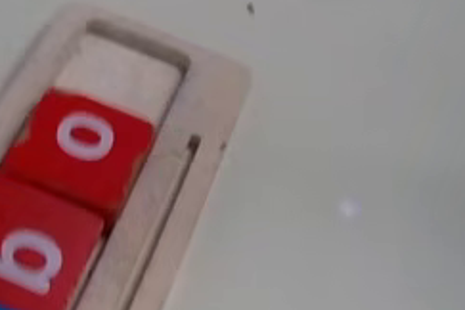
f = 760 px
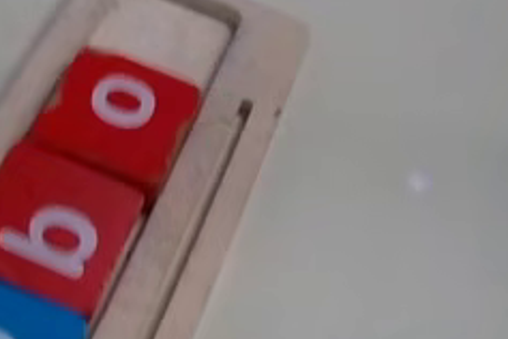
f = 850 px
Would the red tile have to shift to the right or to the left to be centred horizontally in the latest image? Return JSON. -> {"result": "right"}
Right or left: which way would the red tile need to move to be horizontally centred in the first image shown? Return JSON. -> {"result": "right"}
